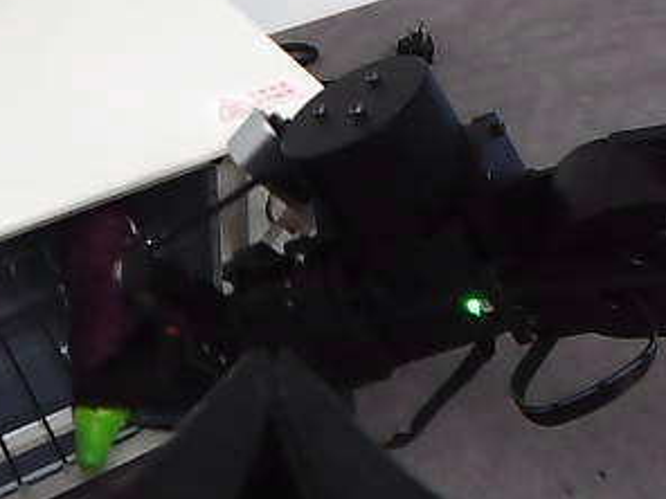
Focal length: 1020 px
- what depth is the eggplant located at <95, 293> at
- 548 mm.
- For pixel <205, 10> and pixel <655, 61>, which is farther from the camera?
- Pixel <655, 61>.
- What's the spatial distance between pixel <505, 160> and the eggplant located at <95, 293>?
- 256 mm.
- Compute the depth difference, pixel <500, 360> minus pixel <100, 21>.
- 90 mm.
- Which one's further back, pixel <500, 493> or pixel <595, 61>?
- Pixel <595, 61>.
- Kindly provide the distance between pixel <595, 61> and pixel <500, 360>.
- 383 mm.
